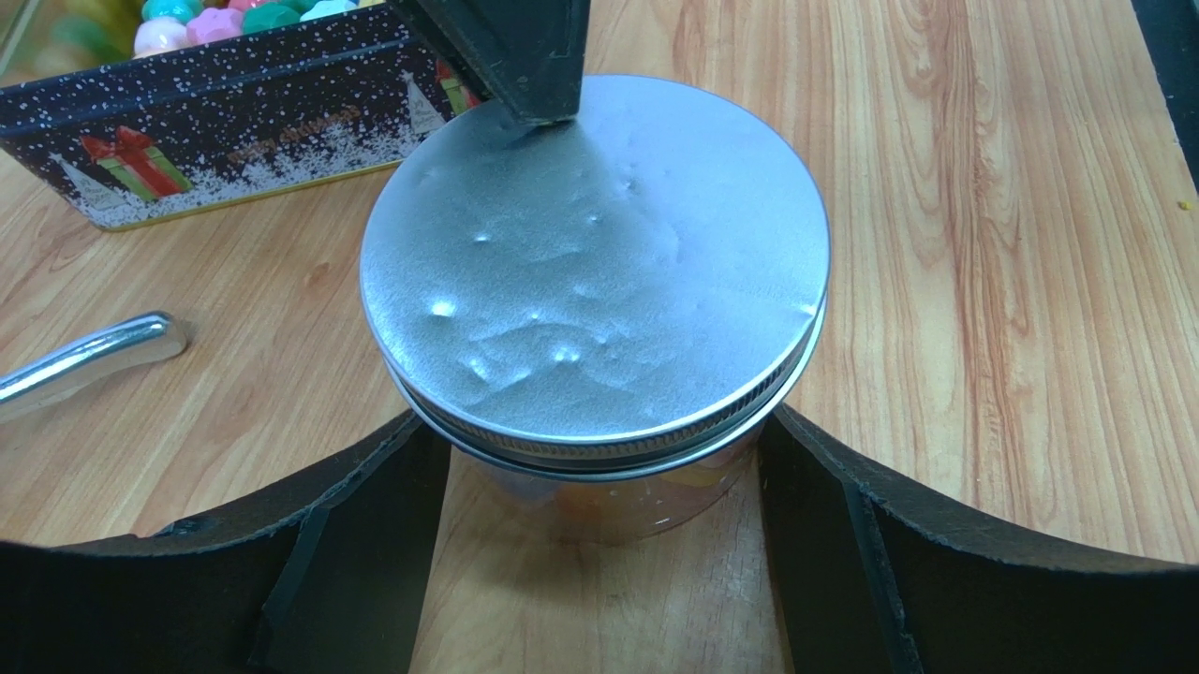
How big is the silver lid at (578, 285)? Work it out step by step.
Physical span: about 7.6 cm
Edges: (376, 339), (825, 220)
Span in pixels = sqrt((825 - 376)^2 + (339 - 220)^2) = 465 px
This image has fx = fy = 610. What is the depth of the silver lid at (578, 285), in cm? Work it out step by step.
Depth = focal length * physical span / span in pixels = 610 * 7.6 / 465 = 10.0 cm
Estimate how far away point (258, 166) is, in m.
0.205
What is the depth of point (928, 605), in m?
0.069
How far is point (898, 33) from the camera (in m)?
0.231
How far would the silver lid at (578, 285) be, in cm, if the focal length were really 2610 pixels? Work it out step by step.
Depth = focal length * physical span / span in pixels = 2610 * 7.6 / 465 = 42.7 cm
